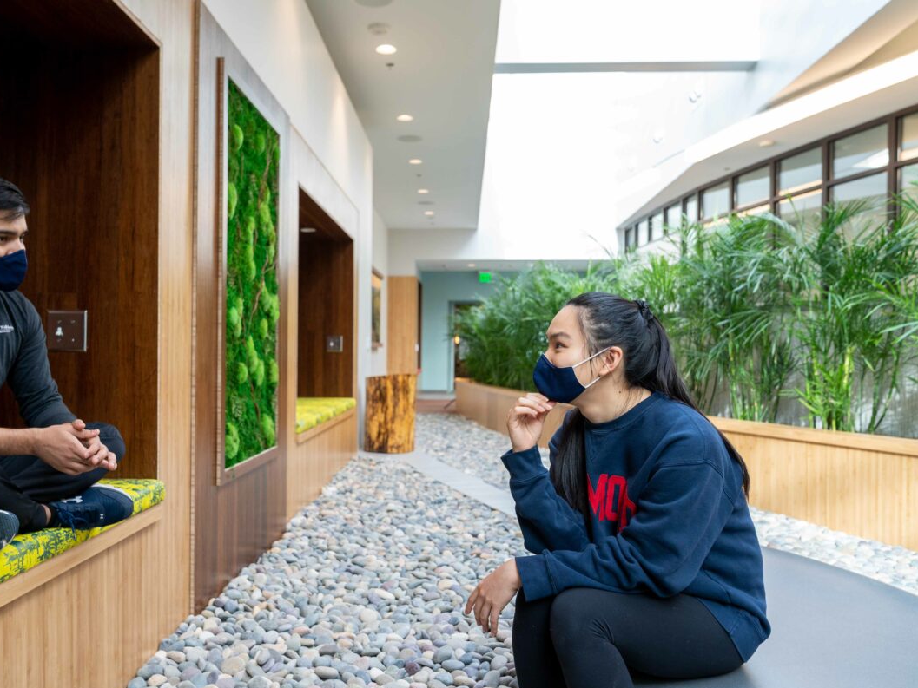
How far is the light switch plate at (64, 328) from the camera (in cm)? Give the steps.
Endpoints: (66, 310), (66, 351)
Real size ~ 13.0 cm
Size in the image = 351 - 310 = 41 px
Focal length ~ 820 px
Depth = focal length * real size / size in the image = 820 * 13.0 / 41 = 260.0 cm
